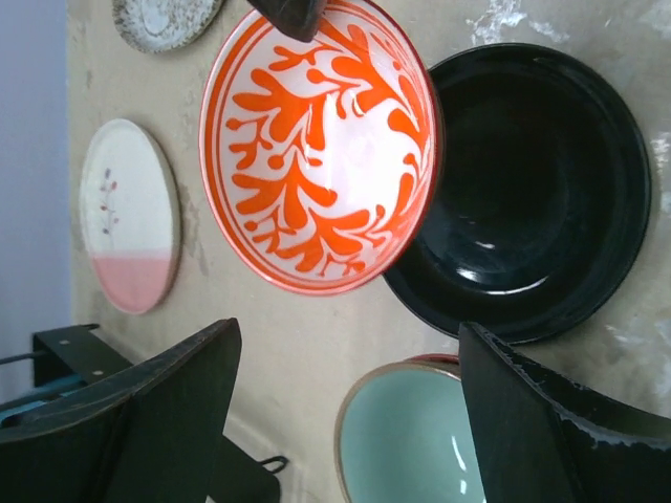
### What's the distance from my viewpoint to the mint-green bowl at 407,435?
22.9 cm

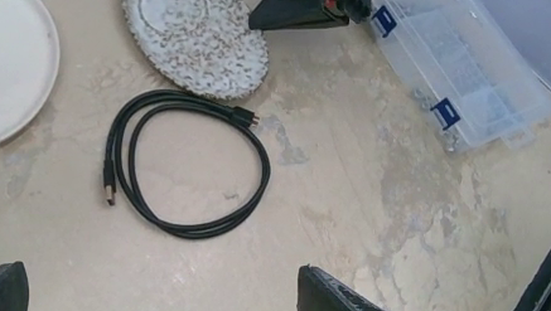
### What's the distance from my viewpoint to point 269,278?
45.0 cm

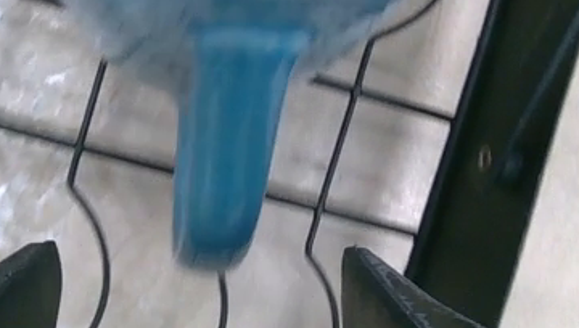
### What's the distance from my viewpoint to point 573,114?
24.4 cm

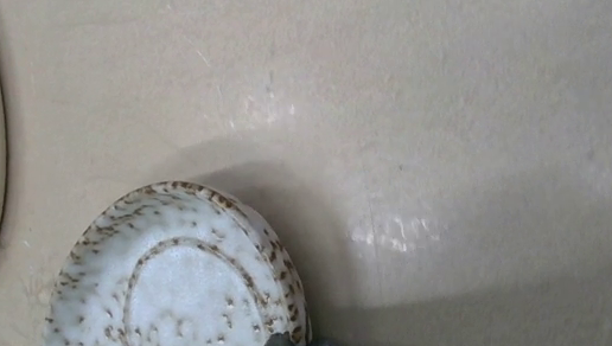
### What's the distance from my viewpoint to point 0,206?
25.8 cm

